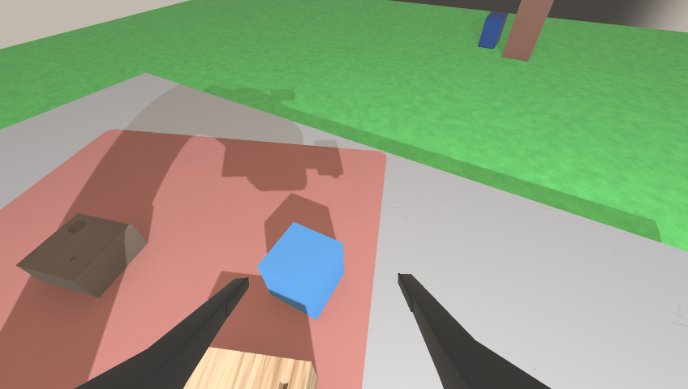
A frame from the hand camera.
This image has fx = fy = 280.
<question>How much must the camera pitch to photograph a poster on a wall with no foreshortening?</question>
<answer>46°</answer>
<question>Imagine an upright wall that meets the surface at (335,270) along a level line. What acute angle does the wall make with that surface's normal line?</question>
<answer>90°</answer>
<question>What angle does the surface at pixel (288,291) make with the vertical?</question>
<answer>0°</answer>
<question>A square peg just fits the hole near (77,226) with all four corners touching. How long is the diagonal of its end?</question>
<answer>16 mm</answer>
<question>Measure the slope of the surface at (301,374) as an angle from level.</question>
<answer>0°</answer>
